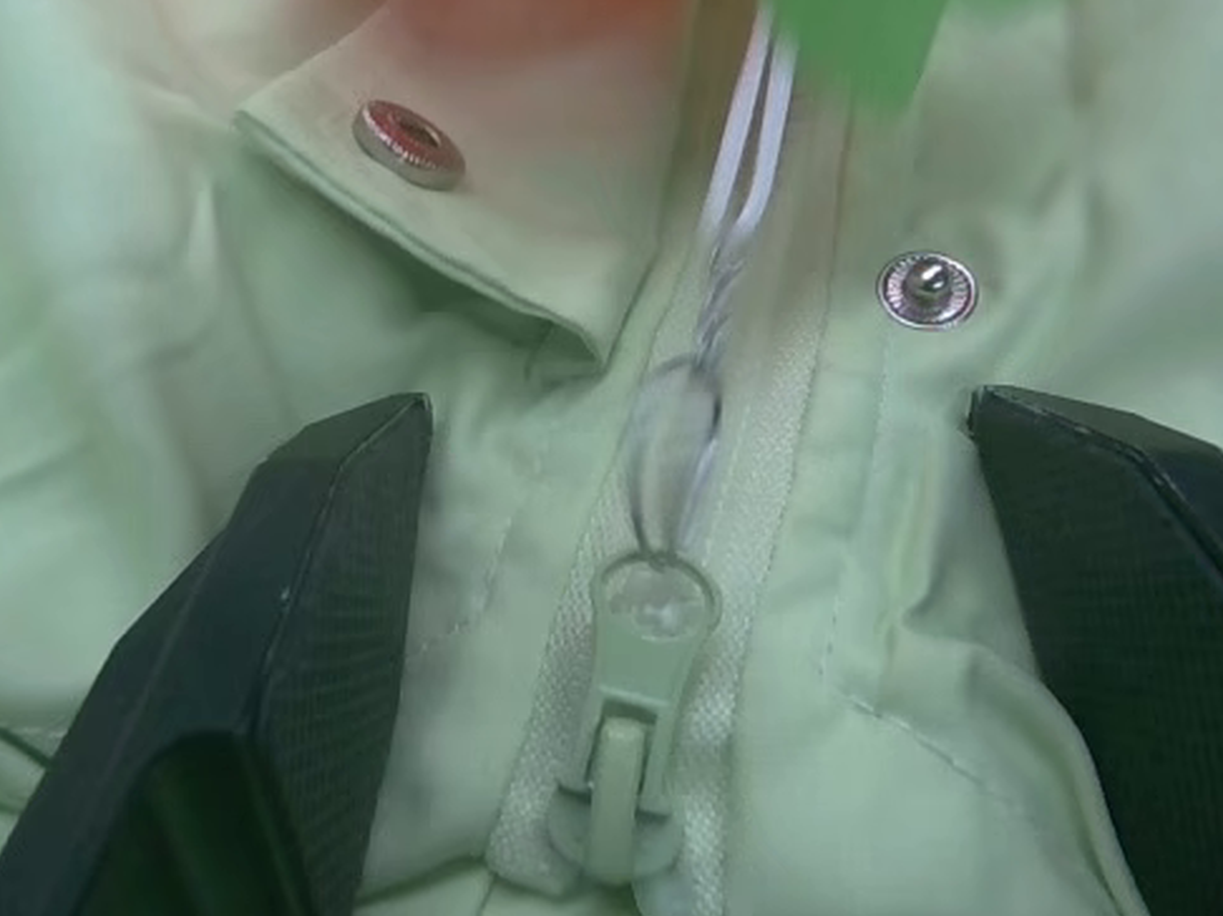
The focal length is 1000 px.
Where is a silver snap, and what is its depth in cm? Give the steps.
Location: (408, 144)
Edge pixels: (357, 113), (459, 177)
Span in the image = sqrt((459 - 357)**2 + (177 - 113)**2) = 120 px
True span ~ 1.2 cm
Depth = focal length * true span / span in the image = 1000 * 1.2 / 120 = 10.0 cm
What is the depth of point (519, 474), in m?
0.096
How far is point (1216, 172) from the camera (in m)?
0.106
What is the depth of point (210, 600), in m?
0.065
